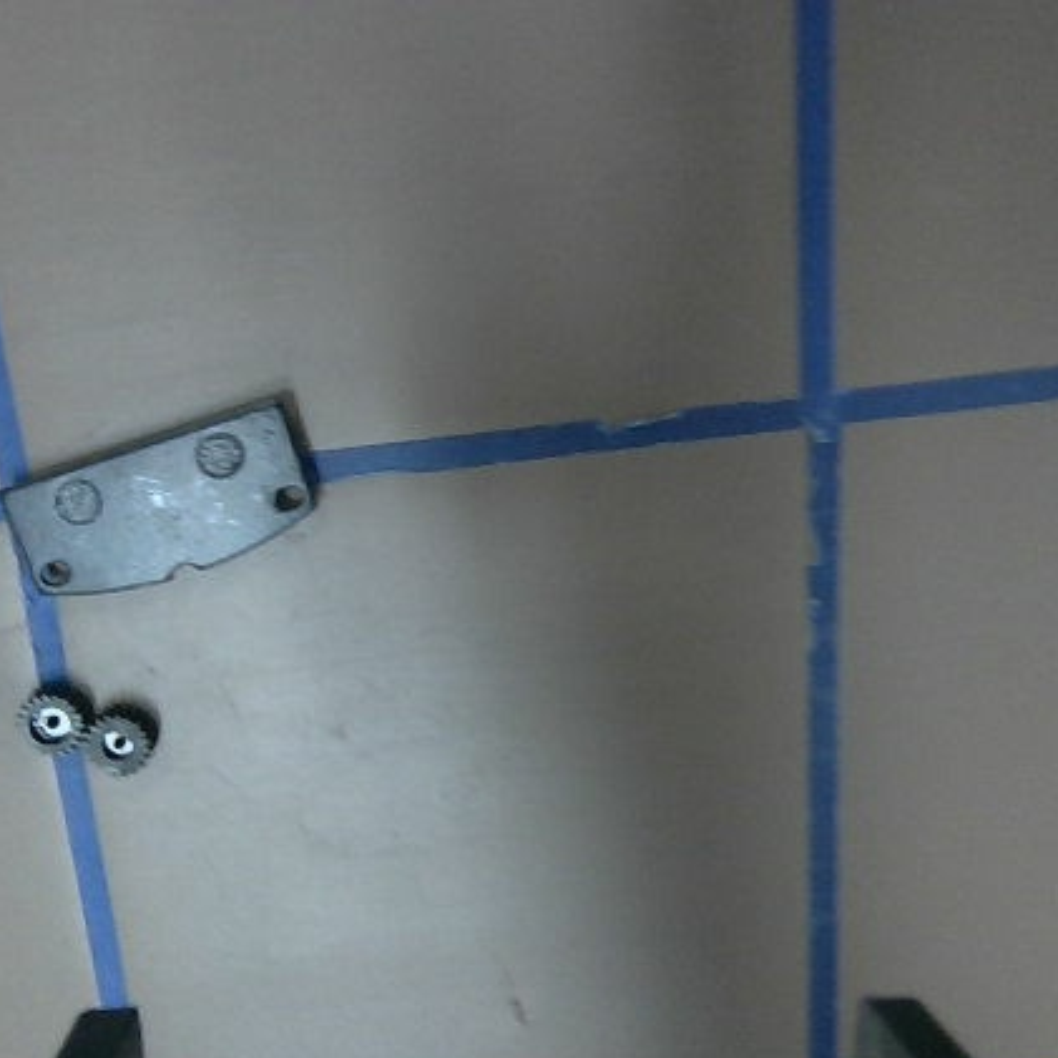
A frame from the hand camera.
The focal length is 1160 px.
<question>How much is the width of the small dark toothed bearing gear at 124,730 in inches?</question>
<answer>about 0.9 inches</answer>
